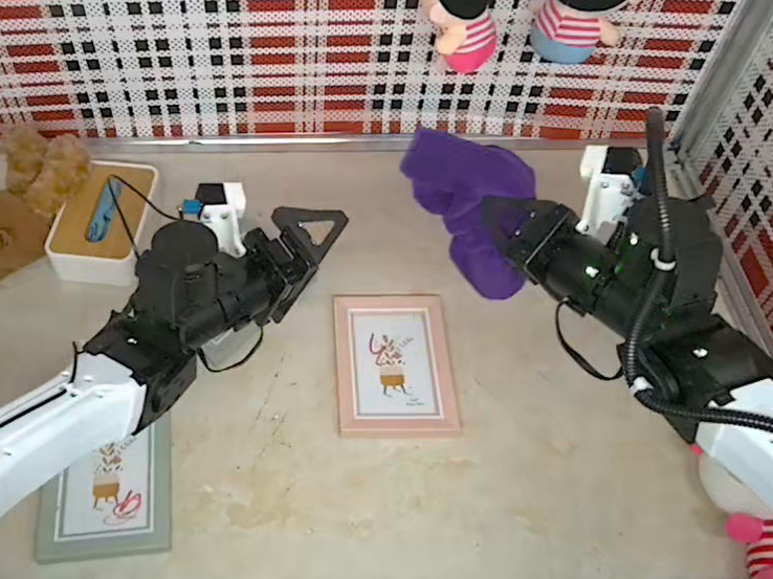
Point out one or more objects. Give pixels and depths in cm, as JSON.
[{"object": "doll blue pants", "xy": [548, 48], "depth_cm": 102.5}]
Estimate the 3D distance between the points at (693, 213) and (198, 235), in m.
0.393
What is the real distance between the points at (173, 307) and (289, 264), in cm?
13.1
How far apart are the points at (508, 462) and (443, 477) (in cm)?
7.9
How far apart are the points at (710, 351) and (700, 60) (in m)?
0.746
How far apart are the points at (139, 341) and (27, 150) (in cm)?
56.0
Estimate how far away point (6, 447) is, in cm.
50.0
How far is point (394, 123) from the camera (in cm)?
128.3
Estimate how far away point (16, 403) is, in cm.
53.9
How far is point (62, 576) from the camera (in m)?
0.838
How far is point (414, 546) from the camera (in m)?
0.850
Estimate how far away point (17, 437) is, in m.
0.510
